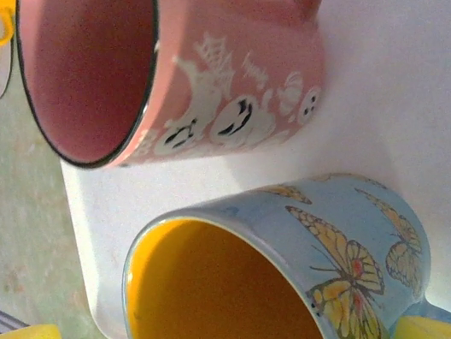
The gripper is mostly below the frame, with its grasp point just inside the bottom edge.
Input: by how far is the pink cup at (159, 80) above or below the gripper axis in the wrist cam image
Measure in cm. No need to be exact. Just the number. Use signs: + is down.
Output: -7
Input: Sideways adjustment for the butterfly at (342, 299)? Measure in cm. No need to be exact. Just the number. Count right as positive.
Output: 3
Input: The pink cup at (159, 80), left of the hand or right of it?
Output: left
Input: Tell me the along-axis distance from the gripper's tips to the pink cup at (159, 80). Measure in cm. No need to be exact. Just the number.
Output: 3
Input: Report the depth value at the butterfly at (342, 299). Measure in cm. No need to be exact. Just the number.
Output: 8
